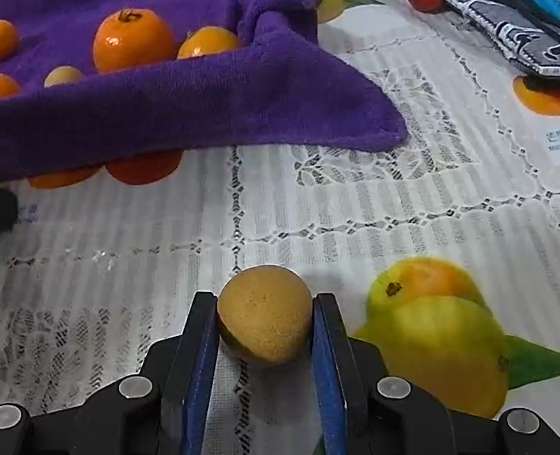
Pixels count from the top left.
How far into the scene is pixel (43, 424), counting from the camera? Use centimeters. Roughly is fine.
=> 7 cm.
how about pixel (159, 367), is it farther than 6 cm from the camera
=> Yes.
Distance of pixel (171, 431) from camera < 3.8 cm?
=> No.
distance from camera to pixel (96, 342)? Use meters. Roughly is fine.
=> 0.13 m.
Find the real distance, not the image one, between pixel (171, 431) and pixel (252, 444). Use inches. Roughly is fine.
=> 2 in.
